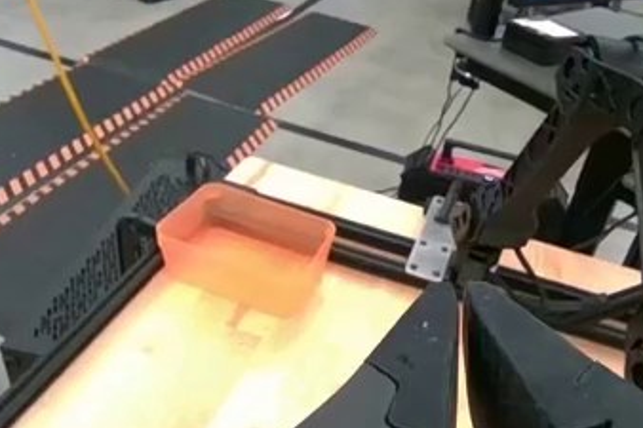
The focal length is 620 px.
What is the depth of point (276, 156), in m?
2.542
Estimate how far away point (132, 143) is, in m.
2.431
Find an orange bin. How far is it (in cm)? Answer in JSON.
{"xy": [263, 252], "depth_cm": 78.7}
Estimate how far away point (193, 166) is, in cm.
138.2
